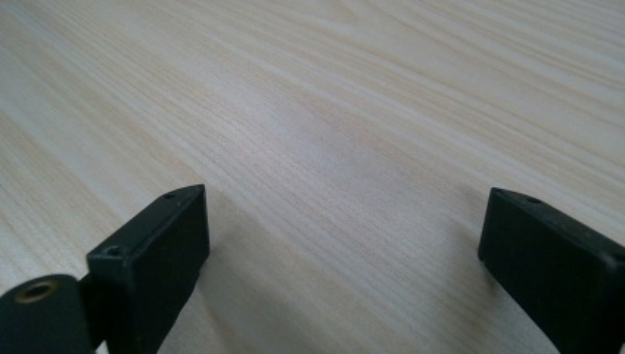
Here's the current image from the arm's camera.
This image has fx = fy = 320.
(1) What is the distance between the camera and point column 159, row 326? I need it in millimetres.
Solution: 64 mm
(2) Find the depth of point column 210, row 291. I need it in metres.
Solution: 0.097 m
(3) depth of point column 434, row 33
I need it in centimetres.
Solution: 15.0 cm
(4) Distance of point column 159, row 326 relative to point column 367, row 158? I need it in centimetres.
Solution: 8.3 cm
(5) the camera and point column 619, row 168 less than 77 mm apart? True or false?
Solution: false
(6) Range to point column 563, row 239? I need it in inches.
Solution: 2.4 in
